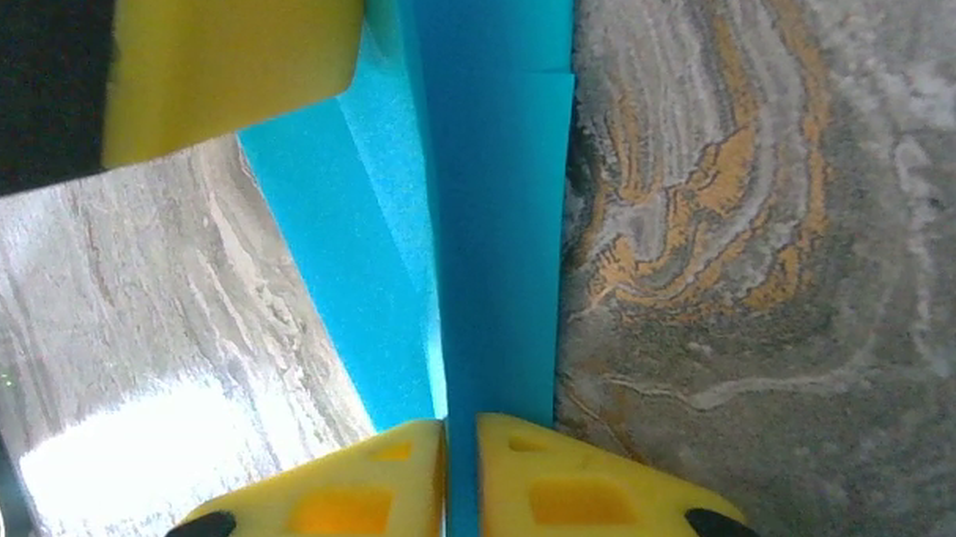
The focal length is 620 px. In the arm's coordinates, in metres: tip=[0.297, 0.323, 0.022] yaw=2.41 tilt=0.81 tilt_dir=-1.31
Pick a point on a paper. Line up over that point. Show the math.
Paper: pixel (493, 150)
Where the gripper would land: (461, 446)
Error right in the picture ≈ 0.009 m
Error up in the picture ≈ 0.044 m
Picture right, in the arm's axes = (cos(yaw), sin(yaw)) = (cos(2.41), sin(2.41)) = (-0.744, 0.668)
Picture up, in the arm's axes = (-sin(yaw), cos(yaw)) = (-0.668, -0.744)
Move = error right × picture right + error up × picture up = 0.009 × (-0.744, 0.668) + 0.044 × (-0.668, -0.744) = (-0.036, -0.027) m
New position = tip + move = (0.297, 0.323) + (-0.036, -0.027) = (0.261, 0.296) m
Distance to move = √((-0.036)² + (-0.027)²) = 0.045 m
Lined up before the move (within 0.02 m)? 0.045 ≥ 0.02, so no
